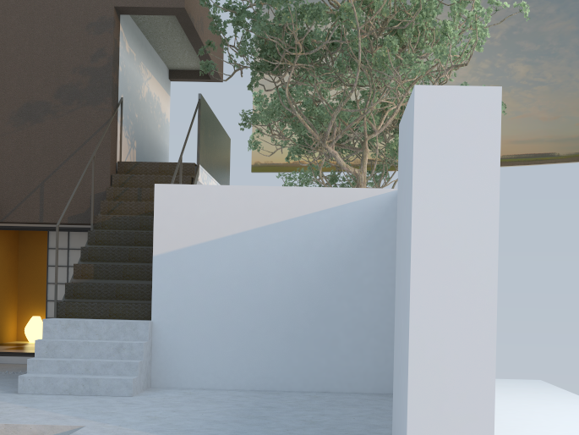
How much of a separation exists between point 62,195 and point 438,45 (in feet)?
18.2

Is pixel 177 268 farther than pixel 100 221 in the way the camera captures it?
No

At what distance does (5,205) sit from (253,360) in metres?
4.70

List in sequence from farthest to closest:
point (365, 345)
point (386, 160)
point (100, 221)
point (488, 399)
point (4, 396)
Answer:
point (386, 160)
point (100, 221)
point (365, 345)
point (4, 396)
point (488, 399)

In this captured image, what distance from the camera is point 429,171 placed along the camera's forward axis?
4.18 m

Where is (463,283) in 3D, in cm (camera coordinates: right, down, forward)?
(97, 36, 411)

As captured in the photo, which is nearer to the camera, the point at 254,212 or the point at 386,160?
the point at 254,212

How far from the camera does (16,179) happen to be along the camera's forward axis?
10676mm

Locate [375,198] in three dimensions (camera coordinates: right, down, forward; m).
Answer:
(0.95, -0.21, 8.22)

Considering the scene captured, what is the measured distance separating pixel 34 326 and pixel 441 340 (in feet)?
36.2

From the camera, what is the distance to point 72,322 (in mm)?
8112

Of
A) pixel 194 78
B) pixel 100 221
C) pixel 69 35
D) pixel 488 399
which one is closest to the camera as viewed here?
pixel 488 399

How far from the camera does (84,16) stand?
1086 cm

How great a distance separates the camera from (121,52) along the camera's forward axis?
11.2m

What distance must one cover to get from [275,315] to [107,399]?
1.99 m

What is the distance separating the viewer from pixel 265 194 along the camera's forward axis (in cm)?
830

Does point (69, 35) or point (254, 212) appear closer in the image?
point (254, 212)

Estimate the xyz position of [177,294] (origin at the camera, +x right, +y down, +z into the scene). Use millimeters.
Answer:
(-1229, 855, 8240)

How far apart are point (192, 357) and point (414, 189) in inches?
184

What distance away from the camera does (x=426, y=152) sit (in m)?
4.19

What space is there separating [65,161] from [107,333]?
348cm

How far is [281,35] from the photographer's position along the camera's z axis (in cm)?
986

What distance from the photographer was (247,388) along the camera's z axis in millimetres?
8084
